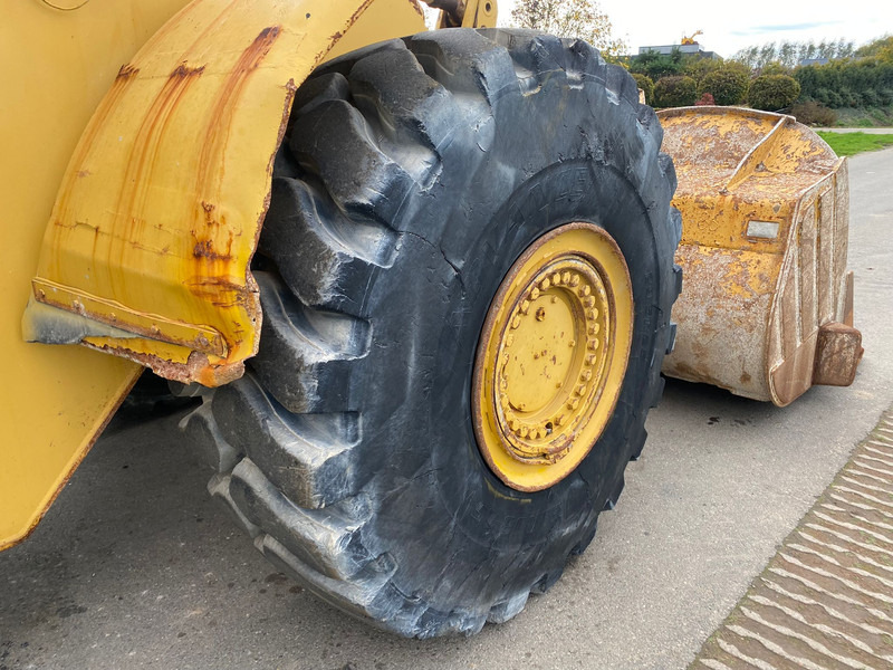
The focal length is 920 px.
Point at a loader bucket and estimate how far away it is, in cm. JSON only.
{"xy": [759, 255], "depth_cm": 400.6}
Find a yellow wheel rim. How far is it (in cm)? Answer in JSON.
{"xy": [553, 356], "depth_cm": 294.0}
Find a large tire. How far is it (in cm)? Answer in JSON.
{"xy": [418, 312], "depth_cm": 236.0}
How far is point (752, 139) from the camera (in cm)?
441.7
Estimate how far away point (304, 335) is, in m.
2.268
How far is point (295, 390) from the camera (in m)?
2.251
